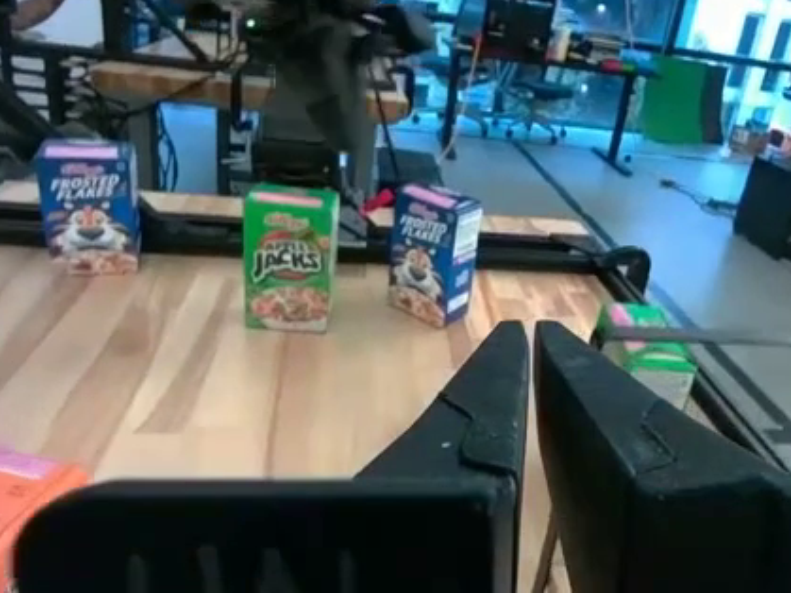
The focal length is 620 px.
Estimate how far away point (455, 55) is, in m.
4.575
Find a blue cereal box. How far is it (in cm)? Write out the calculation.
Pixel: (438, 216)
Edges: (423, 320), (441, 187)
Size in the image = sqrt((441 - 423)^2 + (320 - 187)^2) = 134 px
True size ≈ 13.0 cm
Depth = focal length * true size / size in the image = 620 * 13.0 / 134 = 60.1 cm
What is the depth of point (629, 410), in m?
0.072
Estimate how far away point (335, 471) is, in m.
0.403
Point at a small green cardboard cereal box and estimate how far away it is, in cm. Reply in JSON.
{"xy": [661, 365], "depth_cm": 35.5}
